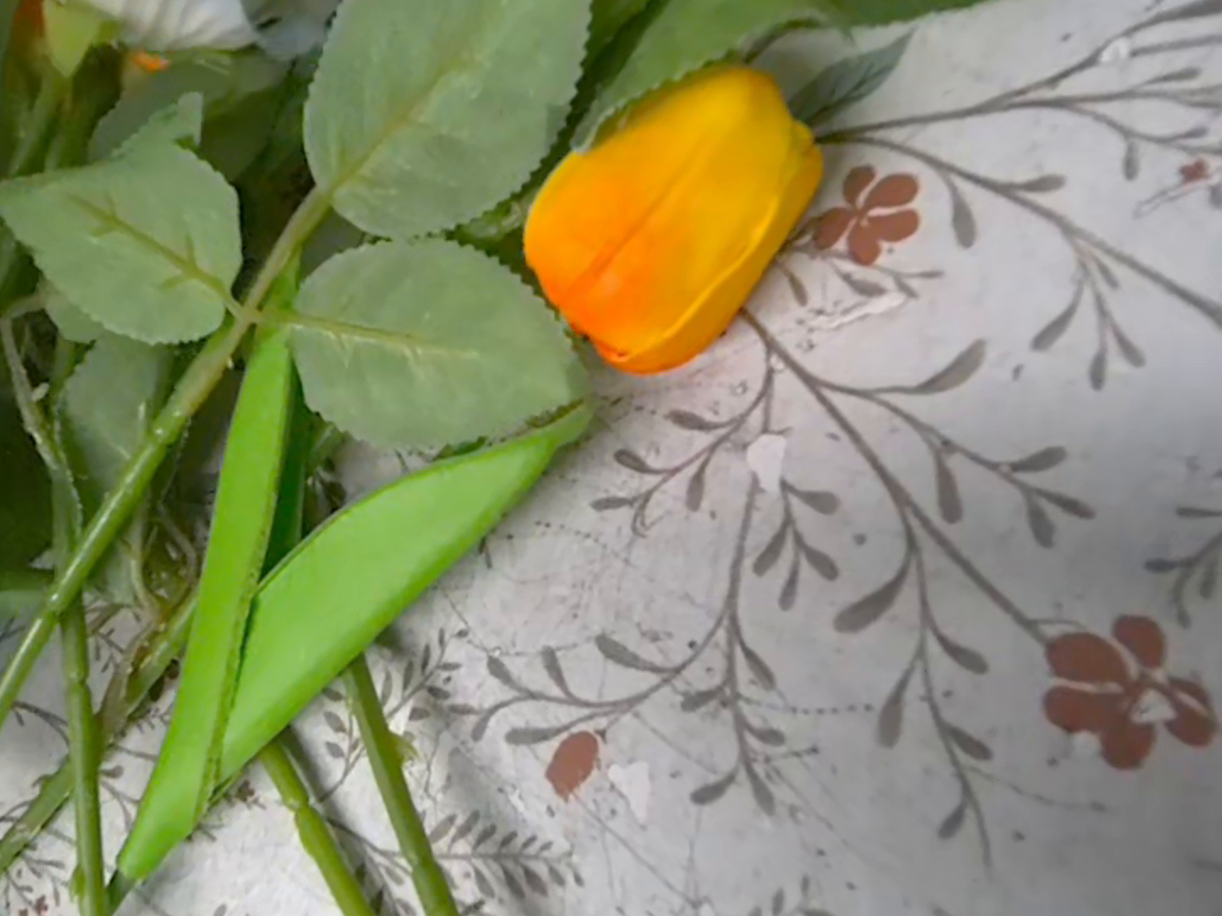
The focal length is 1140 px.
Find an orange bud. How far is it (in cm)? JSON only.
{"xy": [665, 220], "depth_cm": 16.6}
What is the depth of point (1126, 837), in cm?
14.6
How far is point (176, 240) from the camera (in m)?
0.203
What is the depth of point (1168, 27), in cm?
16.3
